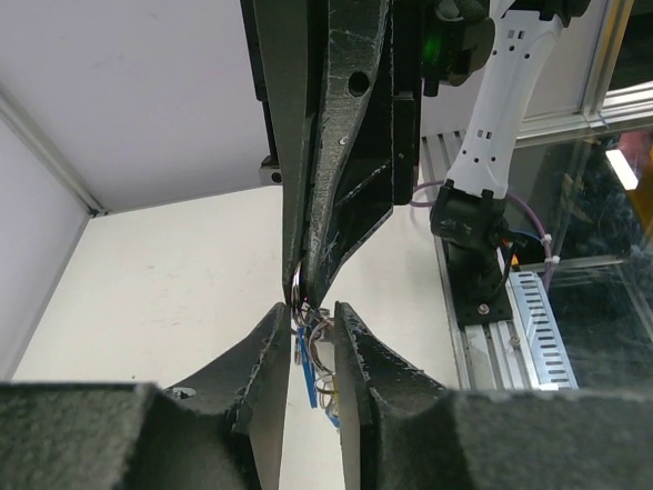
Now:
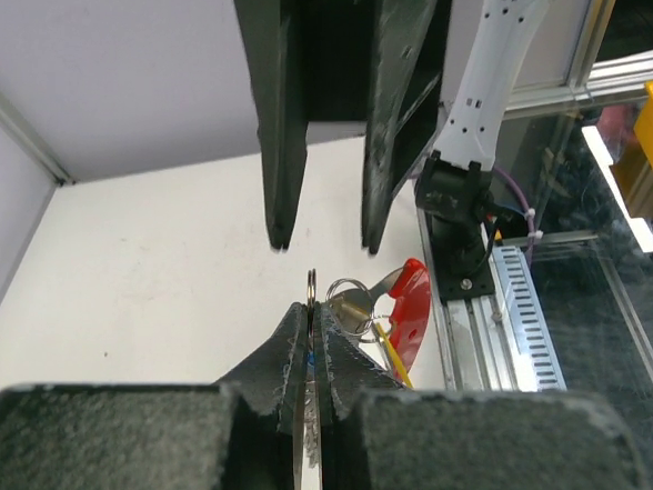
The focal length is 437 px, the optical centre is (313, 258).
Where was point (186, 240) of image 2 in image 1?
[210, 267]
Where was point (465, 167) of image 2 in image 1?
[479, 195]
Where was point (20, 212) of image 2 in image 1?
[56, 242]
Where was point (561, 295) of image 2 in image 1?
[580, 320]
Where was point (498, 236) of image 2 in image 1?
[514, 261]
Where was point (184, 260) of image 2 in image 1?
[209, 286]
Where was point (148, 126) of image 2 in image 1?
[176, 159]
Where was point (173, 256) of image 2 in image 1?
[198, 282]
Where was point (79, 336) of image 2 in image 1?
[108, 359]
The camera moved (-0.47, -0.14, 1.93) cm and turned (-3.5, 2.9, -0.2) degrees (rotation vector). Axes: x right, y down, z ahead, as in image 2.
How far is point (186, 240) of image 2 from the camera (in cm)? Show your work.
Same point in image 1: (210, 267)
Lens distortion: small
Corrected for the turn = (210, 267) rotated by (3.5, -2.9, 0.2) degrees = (186, 240)
Shift in x = 186 - 186 = 0 px, too small to triangulate
Estimated depth ~ 72.1 cm
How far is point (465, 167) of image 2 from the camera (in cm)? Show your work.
Same point in image 1: (479, 195)
Lens distortion: small
Corrected for the turn = (479, 195) rotated by (3.5, -2.9, 0.2) degrees = (456, 169)
Shift in x = 456 - 465 = -9 px, too small to triangulate
Estimated depth ~ 48.8 cm
